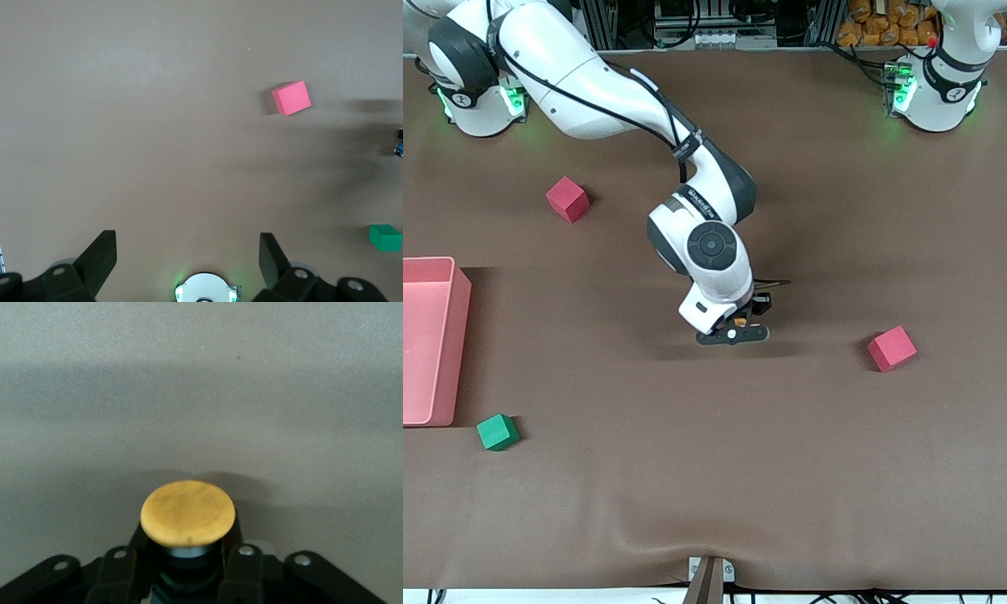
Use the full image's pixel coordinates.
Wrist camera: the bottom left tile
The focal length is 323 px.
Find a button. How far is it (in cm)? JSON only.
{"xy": [189, 512], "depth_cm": 13.3}
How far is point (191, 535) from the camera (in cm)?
12.3
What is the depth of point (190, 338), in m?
0.160
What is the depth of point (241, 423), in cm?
16.3
